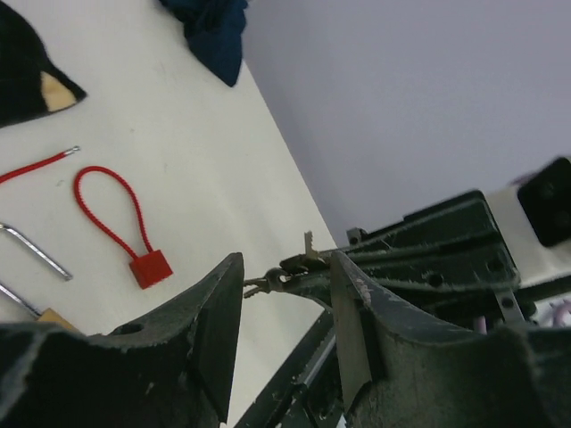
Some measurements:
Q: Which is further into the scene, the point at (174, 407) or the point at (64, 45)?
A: point at (64, 45)
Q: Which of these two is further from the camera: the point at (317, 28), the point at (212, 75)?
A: point at (317, 28)
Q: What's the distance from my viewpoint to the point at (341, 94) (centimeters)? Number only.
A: 75.1
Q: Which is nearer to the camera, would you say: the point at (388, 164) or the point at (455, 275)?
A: point at (455, 275)
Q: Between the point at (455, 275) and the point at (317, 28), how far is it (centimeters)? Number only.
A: 70.5
